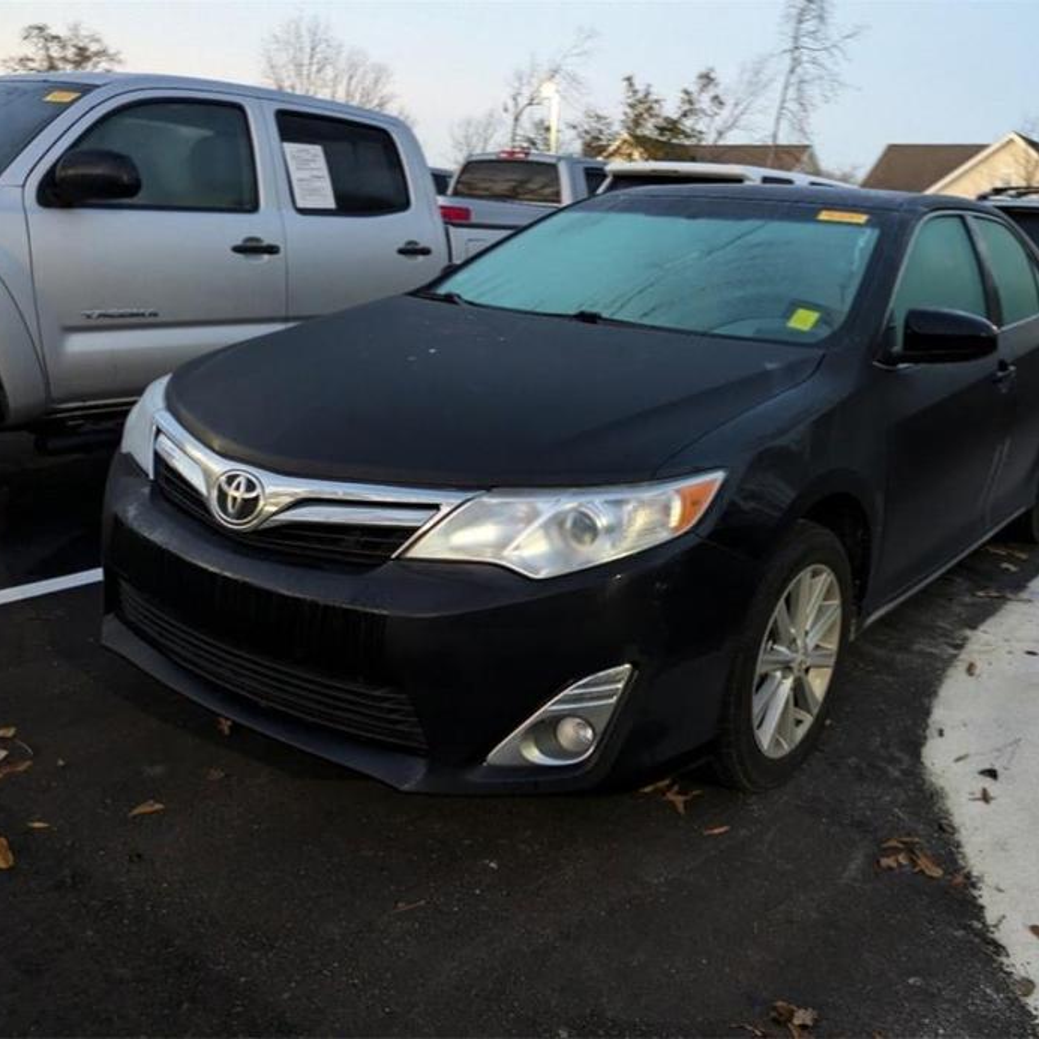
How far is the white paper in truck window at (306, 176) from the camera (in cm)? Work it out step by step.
Edge pixels: (301, 143), (316, 210)
Physical span ≈ 35.4 cm
Span in pixels = √((316 − 301)² + (210 − 143)²) = 69 px
Focal length ≈ 1130 px
Depth = focal length × physical span ÷ span in pixels = 1130 × 35.4 ÷ 69 = 579.7 cm
